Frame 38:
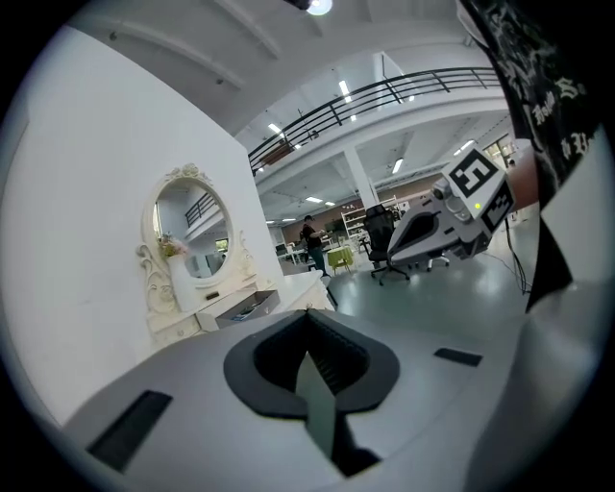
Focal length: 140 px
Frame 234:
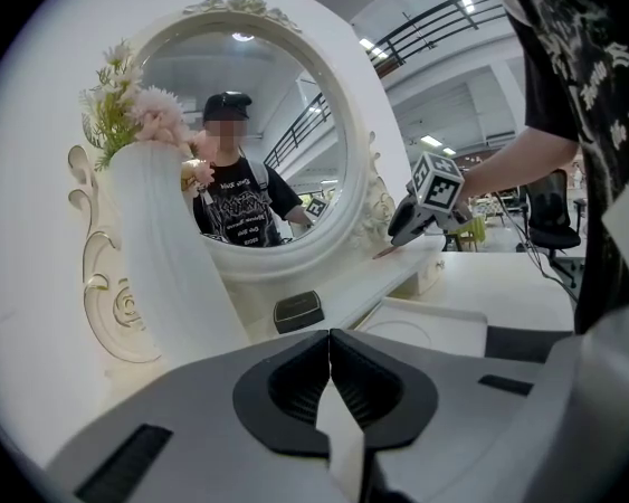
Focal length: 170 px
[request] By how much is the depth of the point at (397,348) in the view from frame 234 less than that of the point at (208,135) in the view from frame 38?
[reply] 0.725 meters.
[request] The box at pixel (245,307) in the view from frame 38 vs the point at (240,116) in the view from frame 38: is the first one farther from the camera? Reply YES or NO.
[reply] NO.
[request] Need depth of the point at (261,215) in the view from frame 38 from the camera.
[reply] 1.223 meters.
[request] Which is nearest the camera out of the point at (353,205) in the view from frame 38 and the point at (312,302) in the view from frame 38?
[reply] The point at (312,302) in the view from frame 38.
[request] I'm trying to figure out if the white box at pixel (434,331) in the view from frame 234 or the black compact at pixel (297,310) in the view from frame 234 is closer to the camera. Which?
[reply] The white box.
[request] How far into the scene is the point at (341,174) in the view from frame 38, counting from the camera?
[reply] 3.615 meters.
